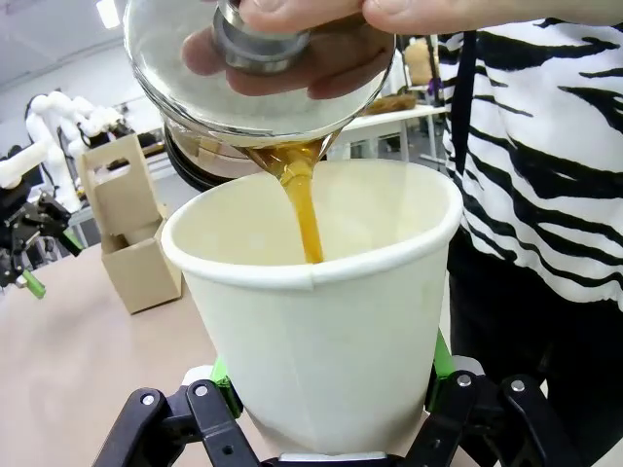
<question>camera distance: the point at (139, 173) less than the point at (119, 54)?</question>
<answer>Yes.</answer>
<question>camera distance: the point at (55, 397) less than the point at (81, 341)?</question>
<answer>Yes.</answer>
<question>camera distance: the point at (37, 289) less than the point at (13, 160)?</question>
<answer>No.</answer>
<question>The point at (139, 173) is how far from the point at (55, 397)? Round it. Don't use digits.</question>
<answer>Thirty-three centimetres.</answer>
